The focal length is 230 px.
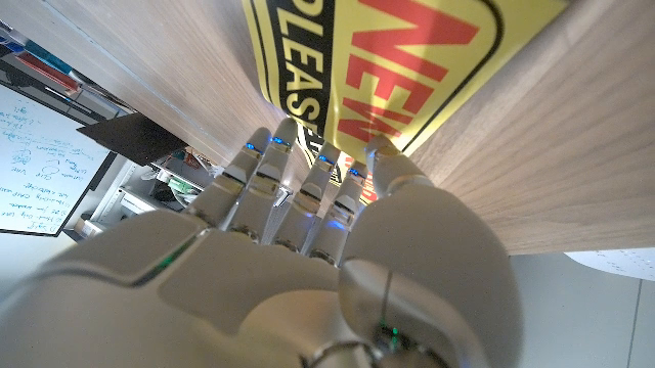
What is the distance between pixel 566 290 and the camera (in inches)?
46.63

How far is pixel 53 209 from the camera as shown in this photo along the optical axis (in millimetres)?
1597

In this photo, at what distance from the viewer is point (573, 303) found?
113.1cm

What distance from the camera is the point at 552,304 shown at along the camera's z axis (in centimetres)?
121.5

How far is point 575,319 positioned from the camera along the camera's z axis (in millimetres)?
1094
